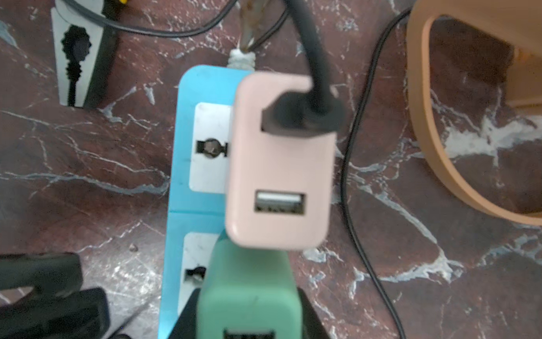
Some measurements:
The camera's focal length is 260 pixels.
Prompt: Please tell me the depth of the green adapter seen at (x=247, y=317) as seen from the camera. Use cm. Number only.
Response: 6.6

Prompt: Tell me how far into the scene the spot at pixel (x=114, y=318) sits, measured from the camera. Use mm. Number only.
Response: 134

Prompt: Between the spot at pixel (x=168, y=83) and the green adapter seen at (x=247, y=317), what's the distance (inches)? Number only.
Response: 4.2

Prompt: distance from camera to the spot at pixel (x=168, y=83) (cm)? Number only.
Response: 12.9

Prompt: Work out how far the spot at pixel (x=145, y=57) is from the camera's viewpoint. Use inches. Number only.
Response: 4.9

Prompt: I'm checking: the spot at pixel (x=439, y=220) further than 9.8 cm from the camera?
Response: Yes.

